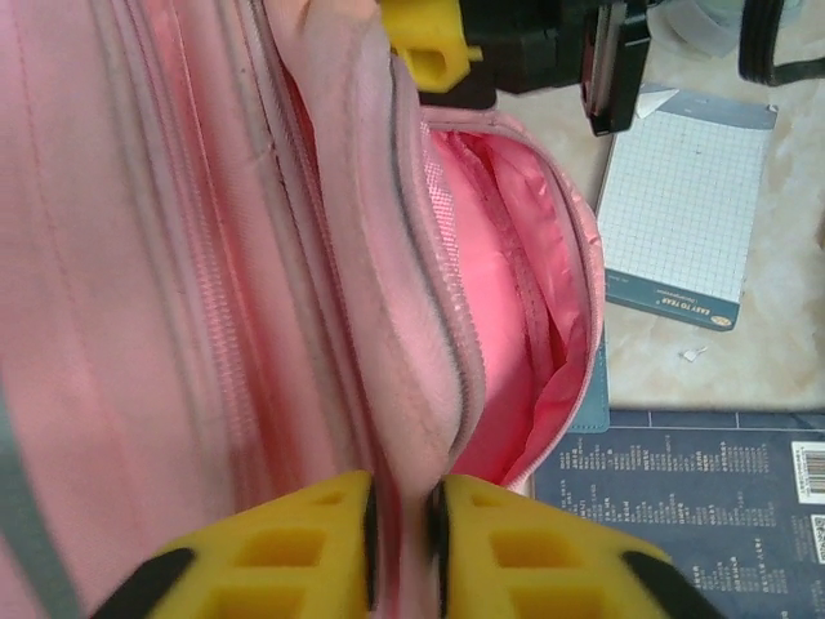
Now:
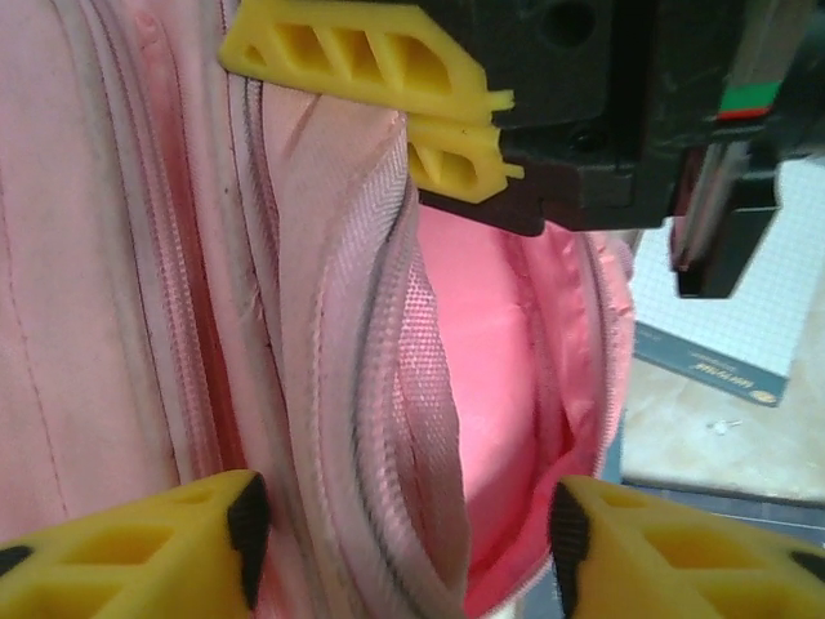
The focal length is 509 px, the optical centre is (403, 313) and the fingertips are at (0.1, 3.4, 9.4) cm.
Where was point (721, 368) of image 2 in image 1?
[682, 300]
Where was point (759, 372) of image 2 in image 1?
[715, 300]
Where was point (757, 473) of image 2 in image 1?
[726, 391]
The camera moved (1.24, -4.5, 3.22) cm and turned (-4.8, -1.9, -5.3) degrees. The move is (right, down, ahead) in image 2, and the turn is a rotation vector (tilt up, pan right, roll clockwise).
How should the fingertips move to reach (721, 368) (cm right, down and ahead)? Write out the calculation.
Match in image 1: (682, 300)
Lens distortion: small
Without the rotation = (682, 300) rotated by (4.8, 1.9, 5.3) degrees = (707, 284)
Parallax in y = 284 - 368 = -84 px
Pixels from centre = 284 - 313 = -29 px
Depth = (focal length · move down - pixels from centre · move ahead) / parallax = (509 · (-4.5) - (-29) · 3.22) / (-84) = (-2290.5 - (-93.38)) / (-84) = -2197.12 / (-84) = 26.2 cm
Right of the camera = (x - centre x) · depth / focal length = (721 - 403) · 26.2 / 509 = 16.4 cm
Down from the camera = (y - centre y) · depth / focal length = (368 - 313) · 26.2 / 509 = 2.8 cm
From the fingertips = (right, down, depth) - fingertips = (16.4, 2.8, 26.2) - (0.1, 3.4, 9.4) = (16.3, -0.6, 16.8) cm
Would closing now pinch that exact spot? no
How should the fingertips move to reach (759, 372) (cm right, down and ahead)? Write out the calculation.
Match in image 1: (715, 300)
Lens distortion: small
Without the rotation = (715, 300) rotated by (4.8, 1.9, 5.3) degrees = (742, 287)
Parallax in y = 287 - 372 = -85 px
Pixels from centre = 287 - 313 = -26 px
Depth = (focal length · move down - pixels from centre · move ahead) / parallax = (509 · (-4.5) - (-26) · 3.22) / (-85) = (-2290.5 - (-83.72)) / (-85) = -2206.78 / (-85) = 26.0 cm
Right of the camera ≈ 18.4 cm
Down from the camera ≈ 3.0 cm
From the fingertips = (right, down, depth) - fingertips = (18.4, 3.0, 26.0) - (0.1, 3.4, 9.4) = (18.3, -0.4, 16.6) cm
Would closing now pinch that exact spot? no
